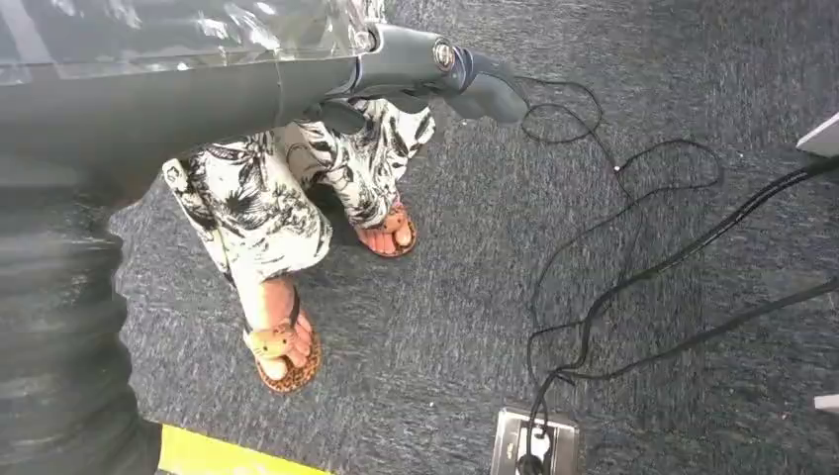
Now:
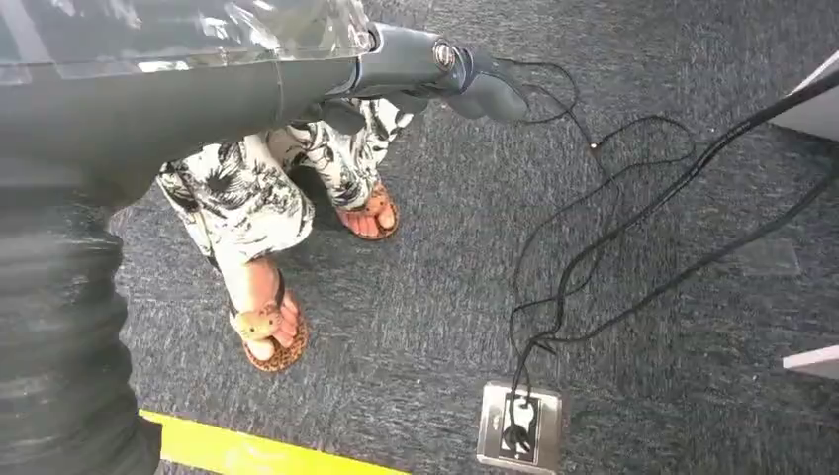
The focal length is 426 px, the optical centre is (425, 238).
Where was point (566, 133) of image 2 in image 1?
[589, 154]
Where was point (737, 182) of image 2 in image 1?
[767, 210]
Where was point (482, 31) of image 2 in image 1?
[505, 48]
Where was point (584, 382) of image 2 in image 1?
[602, 413]
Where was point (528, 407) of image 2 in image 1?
[544, 437]
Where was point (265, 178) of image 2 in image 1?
[285, 200]
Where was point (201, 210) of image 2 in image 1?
[219, 228]
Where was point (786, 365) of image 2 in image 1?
[817, 405]
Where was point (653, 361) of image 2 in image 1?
[675, 394]
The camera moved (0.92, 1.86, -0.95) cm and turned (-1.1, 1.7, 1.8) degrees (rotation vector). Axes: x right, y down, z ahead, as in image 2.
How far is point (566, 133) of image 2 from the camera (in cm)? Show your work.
Match in image 1: (589, 154)
Lens distortion: small
Corrected for the turn = (589, 154) rotated by (1.1, -1.7, -1.8) degrees = (572, 142)
Shift in y = 142 - 133 = 9 px, too small to triangulate
Depth ≈ 79.0 cm
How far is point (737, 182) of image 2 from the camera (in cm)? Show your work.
Match in image 1: (767, 210)
Lens distortion: small
Corrected for the turn = (767, 210) rotated by (1.1, -1.7, -1.8) degrees = (746, 192)
Shift in y = 192 - 182 = 10 px
Pixels from centre = 192 - 238 = -46 px
Depth = (focal length · move down - pixels from centre · move ahead) / shift = (426 · 1.86 - (-46) · (-0.95)) / 10 = (792.36 - 43.7) / 10 = 748.66 / 10 = 74.9 cm
